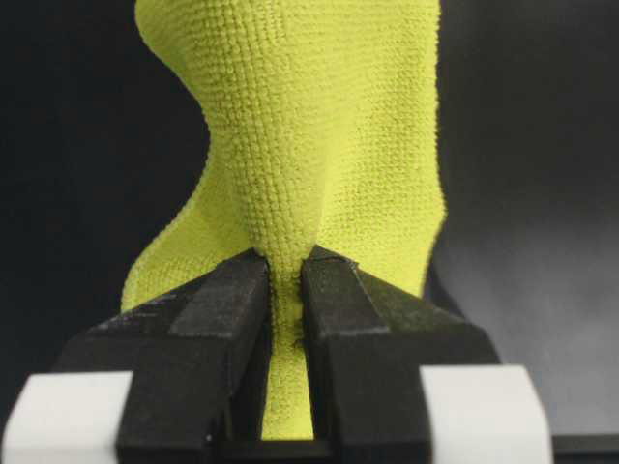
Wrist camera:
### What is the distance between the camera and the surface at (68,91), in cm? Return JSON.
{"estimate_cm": 29.8}

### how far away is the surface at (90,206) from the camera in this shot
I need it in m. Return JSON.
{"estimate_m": 0.308}

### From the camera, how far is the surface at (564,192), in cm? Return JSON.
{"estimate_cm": 28.9}

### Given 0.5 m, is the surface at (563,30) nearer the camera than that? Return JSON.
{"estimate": true}

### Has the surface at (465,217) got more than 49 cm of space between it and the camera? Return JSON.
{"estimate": false}

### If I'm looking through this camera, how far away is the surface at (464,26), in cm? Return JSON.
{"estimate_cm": 27.9}

